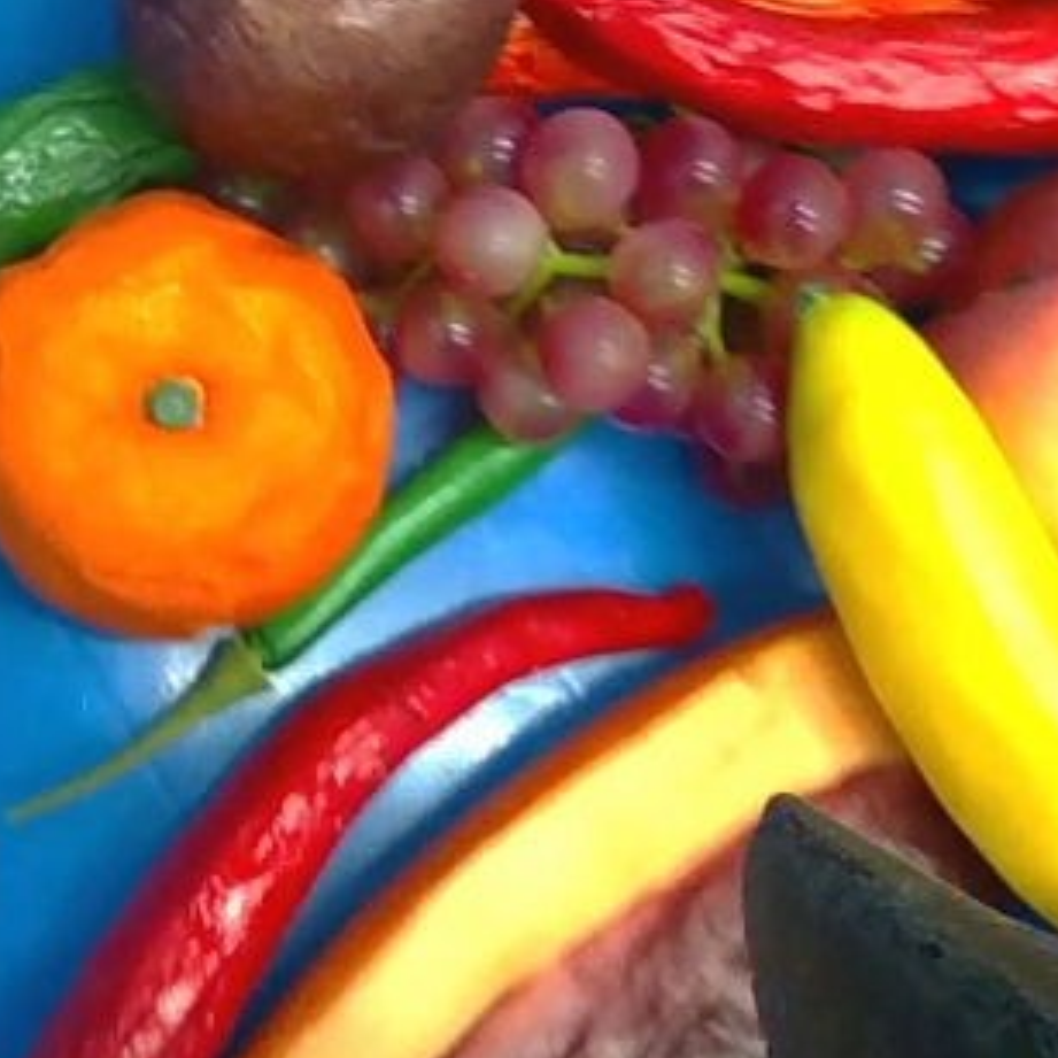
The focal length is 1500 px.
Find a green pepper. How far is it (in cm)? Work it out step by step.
Location: (487, 463)
Opposite edges: (69, 802), (513, 441)
Size in pixels = sqrt((513 - 69)^2 + (802 - 441)^2) = 572 px
True size ≈ 10.2 cm
Distance = focal length * true size / size in pixels = 1500 * 10.2 / 572 = 26.7 cm
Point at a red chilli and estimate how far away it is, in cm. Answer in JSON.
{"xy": [129, 1042], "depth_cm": 24.1}
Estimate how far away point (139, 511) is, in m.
0.221
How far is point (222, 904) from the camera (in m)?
0.245
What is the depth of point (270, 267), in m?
0.225
